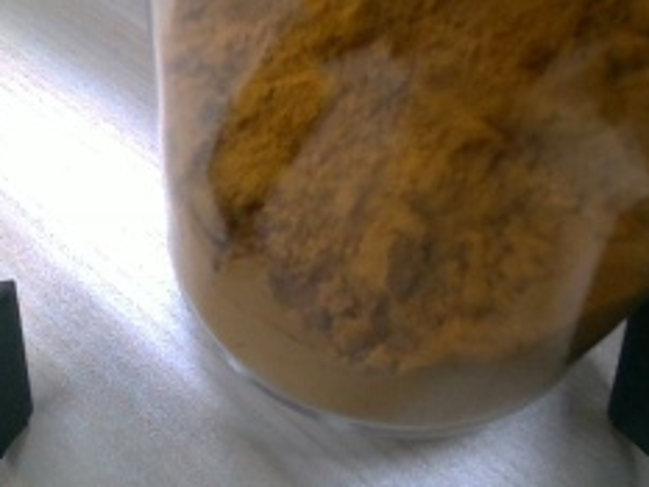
**Question:** Please identify which of pixel <149, 96> and pixel <494, 377> is nearest the camera. Format: JSON
**Answer:** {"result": "pixel <494, 377>"}

**Question:** Please identify which of pixel <611, 160> and pixel <371, 429> is nearest the camera. Format: JSON
**Answer:** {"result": "pixel <611, 160>"}

**Question:** What depth does the camera see pixel <246, 226> at? Measure in m. A rough figure will do. Format: JSON
**Answer:** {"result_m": 0.07}

**Question:** What's the depth of pixel <349, 193> in this frame? Measure in m. A rough figure will do. Format: JSON
**Answer:** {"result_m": 0.08}

**Question:** In this photo, does pixel <229, 123> lie less than 0.03 m from the point the shot was taken from? Format: JSON
**Answer:** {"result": false}

